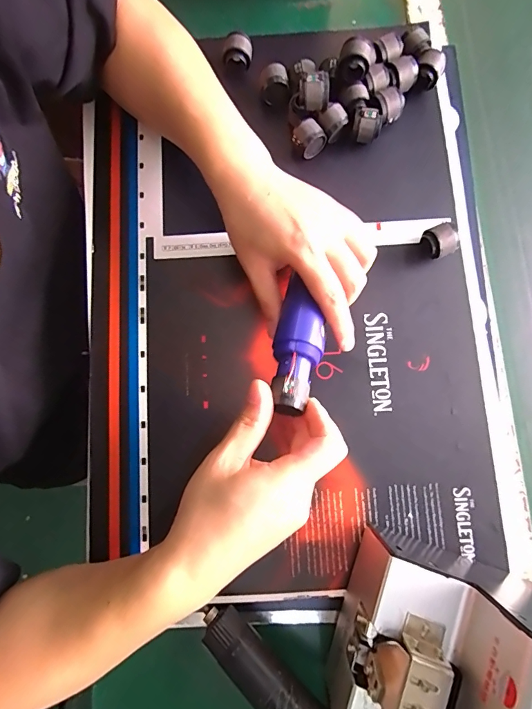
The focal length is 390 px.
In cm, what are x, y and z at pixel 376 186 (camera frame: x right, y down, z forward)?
(11.5, -17.3, 39.9)

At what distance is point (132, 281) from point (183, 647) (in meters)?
0.356

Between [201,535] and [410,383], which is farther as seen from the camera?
[410,383]

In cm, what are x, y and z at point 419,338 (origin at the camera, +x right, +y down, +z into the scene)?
(14.3, -1.5, 35.9)

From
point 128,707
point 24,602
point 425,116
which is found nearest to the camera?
point 24,602

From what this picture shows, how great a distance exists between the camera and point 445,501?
1.109 ft

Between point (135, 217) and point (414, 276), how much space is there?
0.280 metres

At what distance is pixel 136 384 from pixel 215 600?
19.9 centimetres

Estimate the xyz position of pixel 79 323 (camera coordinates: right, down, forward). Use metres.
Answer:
(-0.222, -0.037, 0.459)

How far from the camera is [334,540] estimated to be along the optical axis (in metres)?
0.337

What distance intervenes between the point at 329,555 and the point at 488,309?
10.66 inches

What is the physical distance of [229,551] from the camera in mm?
244

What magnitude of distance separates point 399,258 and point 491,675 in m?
0.317

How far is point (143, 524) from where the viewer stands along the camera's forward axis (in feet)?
1.118

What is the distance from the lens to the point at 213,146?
0.302 meters

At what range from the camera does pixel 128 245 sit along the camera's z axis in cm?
38.1

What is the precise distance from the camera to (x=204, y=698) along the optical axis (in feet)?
1.166

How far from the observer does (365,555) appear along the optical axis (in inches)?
13.06

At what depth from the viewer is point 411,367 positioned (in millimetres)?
356

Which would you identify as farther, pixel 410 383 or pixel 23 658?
pixel 410 383

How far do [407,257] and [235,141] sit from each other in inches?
7.52

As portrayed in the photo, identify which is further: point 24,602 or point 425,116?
point 425,116

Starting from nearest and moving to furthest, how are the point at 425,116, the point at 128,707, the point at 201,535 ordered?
the point at 201,535
the point at 128,707
the point at 425,116
